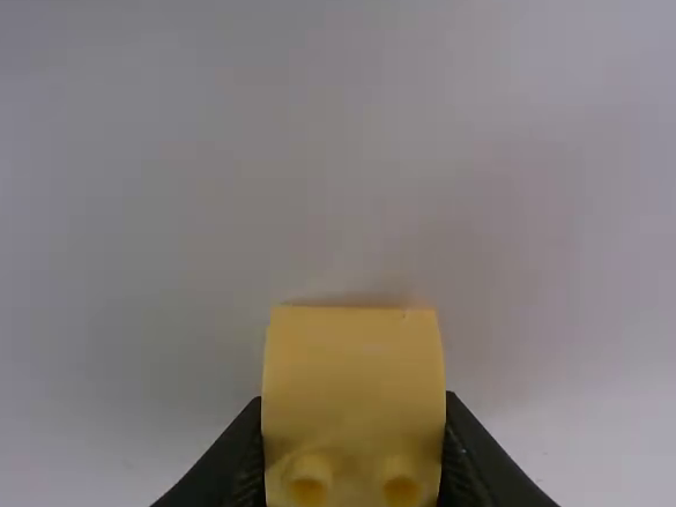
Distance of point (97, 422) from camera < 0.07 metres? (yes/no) No
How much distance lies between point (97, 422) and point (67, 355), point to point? About 0.019 metres
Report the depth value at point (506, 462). About 0.063 metres
